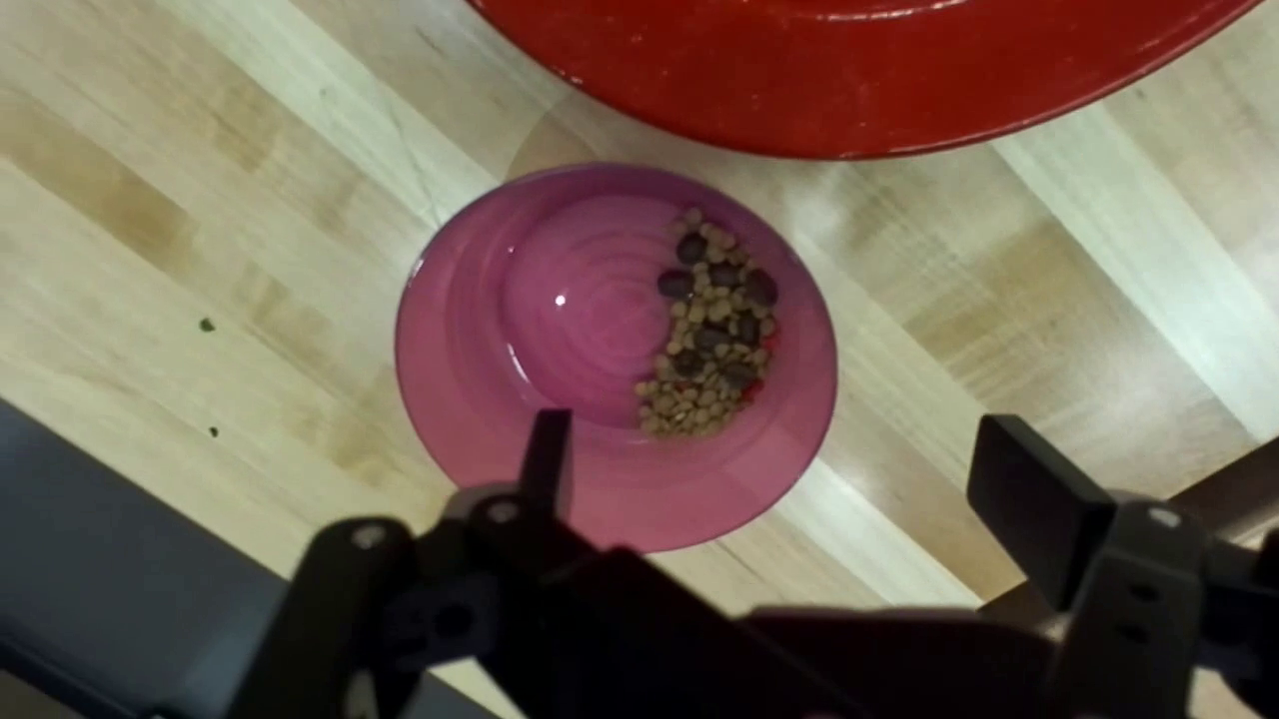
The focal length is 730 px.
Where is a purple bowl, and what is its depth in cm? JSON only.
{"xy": [531, 326], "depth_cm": 25.3}
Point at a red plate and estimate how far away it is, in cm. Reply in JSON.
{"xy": [801, 78], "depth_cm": 19.4}
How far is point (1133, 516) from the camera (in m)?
0.116
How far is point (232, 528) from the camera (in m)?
0.311
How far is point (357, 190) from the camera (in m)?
0.237
